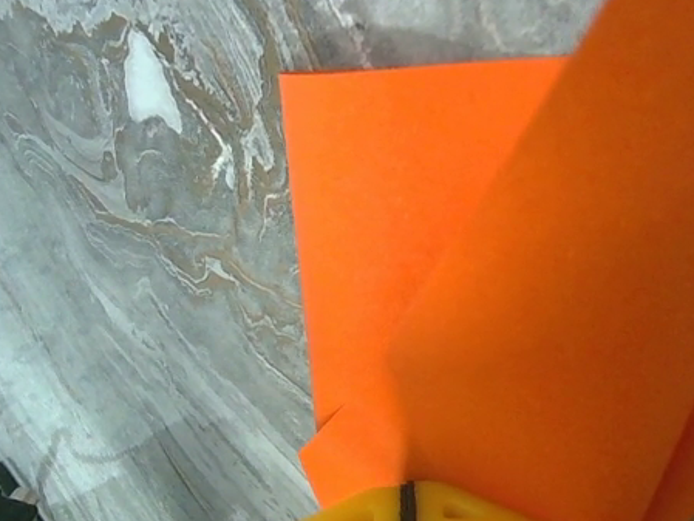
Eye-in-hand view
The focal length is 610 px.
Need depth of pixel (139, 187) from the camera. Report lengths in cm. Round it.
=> From where the picture was taken, pixel (139, 187) is about 14cm away.
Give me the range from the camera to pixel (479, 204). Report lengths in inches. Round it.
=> The camera is separated from pixel (479, 204) by 3in.
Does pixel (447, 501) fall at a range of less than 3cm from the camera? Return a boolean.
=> false
